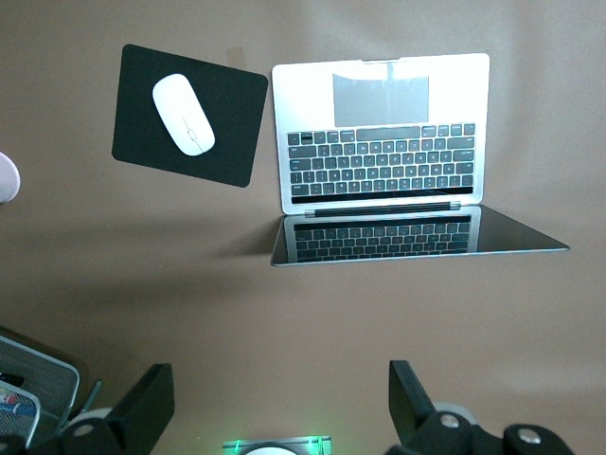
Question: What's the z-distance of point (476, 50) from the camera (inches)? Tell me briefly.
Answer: From where the picture was taken, point (476, 50) is about 20.0 inches away.

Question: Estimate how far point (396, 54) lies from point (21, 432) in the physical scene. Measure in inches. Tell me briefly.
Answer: The segment joining point (21, 432) and point (396, 54) has a length of 31.8 inches.

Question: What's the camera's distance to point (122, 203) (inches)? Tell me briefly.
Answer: Point (122, 203) appears at a camera distance of 21.9 inches.

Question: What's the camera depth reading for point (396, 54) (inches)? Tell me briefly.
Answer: The camera sees point (396, 54) at a depth of 20.1 inches.

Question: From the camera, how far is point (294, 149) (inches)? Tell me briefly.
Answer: Point (294, 149) sits 21.0 inches from the camera.

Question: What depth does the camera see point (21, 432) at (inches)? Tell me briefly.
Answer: Point (21, 432) lies at roughly 22.6 inches from the camera.

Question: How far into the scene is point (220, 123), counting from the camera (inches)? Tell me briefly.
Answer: Point (220, 123) sits 20.8 inches from the camera.

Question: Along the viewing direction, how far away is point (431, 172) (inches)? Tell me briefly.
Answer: The camera sees point (431, 172) at a depth of 21.3 inches.

